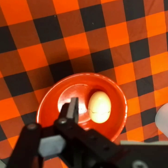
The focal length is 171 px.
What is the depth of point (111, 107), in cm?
34.8
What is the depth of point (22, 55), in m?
0.300
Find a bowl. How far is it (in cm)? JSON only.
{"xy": [117, 109], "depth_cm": 33.6}
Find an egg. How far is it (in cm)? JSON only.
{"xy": [99, 109], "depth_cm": 31.9}
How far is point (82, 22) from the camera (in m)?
0.305
